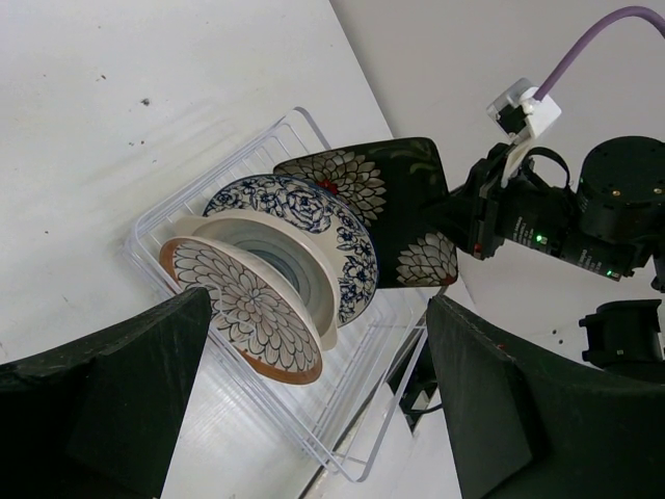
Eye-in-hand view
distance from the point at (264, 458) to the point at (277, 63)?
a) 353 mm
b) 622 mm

b)

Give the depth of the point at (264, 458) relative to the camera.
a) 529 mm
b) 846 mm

a)

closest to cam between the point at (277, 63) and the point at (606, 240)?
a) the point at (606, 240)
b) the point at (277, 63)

a)

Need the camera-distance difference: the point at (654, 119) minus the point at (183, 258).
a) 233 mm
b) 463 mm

a)

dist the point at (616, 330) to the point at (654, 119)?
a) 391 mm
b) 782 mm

a)

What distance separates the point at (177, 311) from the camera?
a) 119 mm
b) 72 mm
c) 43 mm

a)

